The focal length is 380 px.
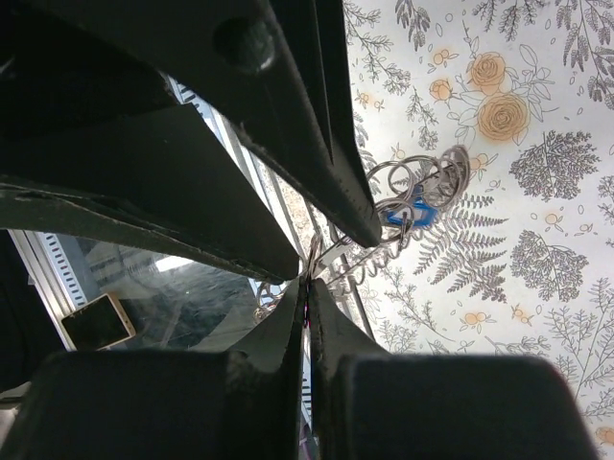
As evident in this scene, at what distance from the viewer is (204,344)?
1.778 feet

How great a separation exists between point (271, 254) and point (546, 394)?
3.90 inches

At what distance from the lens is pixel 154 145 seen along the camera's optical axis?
96 mm

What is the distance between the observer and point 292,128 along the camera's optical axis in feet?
0.221

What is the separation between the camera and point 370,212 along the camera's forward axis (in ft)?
0.356

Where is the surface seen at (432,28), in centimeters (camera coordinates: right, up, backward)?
(10.4, 17.7, -31.9)

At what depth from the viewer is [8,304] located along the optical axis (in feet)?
2.490

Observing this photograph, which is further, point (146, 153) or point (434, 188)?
point (434, 188)

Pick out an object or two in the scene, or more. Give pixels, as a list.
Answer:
- silver keyring (313,251)
- blue tag (416,205)

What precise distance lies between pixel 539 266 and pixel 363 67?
0.805ft

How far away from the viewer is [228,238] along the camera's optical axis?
108 millimetres

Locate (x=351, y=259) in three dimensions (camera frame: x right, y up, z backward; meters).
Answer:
(0.045, -0.027, -0.414)

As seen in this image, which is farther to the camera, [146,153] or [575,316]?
[575,316]

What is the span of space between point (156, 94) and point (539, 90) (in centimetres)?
31.3

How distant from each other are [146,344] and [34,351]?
367 mm

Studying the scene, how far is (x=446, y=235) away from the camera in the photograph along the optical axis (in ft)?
1.195

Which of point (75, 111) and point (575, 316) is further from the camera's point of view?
point (575, 316)

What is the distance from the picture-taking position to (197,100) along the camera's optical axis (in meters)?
0.429
